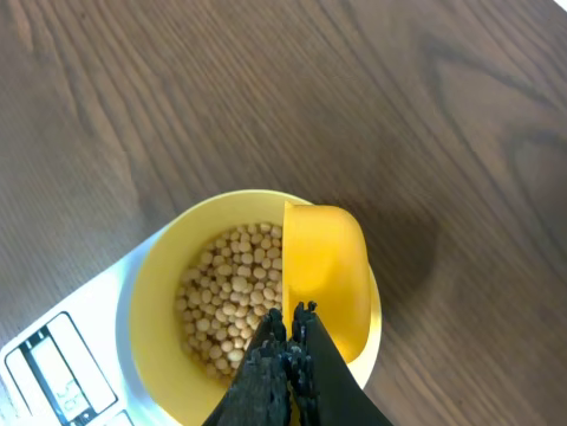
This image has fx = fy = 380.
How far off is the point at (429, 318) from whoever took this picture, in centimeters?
The point at (429, 318) sits about 25.6 centimeters away.
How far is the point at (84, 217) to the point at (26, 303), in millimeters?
approx 72 millimeters
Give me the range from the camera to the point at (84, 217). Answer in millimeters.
280 millimeters from the camera.
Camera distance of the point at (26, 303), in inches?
About 10.6 inches from the camera.
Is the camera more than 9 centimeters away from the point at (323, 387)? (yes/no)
No
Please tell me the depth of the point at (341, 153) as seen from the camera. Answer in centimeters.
The depth is 28.1 centimeters.
